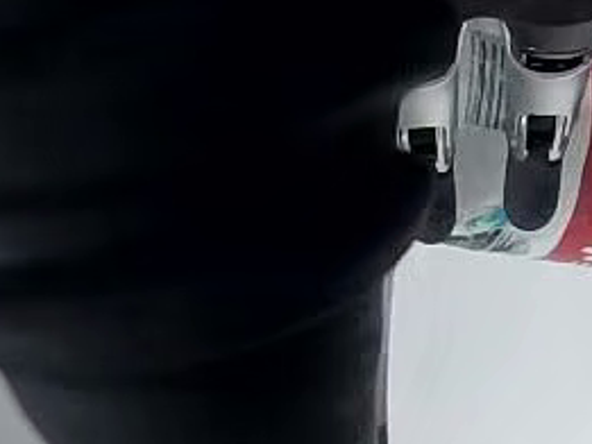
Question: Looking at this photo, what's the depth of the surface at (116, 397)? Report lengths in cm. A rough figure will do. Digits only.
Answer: 5

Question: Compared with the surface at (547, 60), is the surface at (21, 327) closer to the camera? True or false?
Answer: true

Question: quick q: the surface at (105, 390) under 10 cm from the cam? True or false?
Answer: true

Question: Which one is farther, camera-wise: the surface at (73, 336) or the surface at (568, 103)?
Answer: surface at (568, 103)

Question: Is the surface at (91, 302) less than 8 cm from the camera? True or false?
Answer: true

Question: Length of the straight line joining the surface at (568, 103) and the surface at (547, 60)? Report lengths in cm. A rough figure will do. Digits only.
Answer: 2

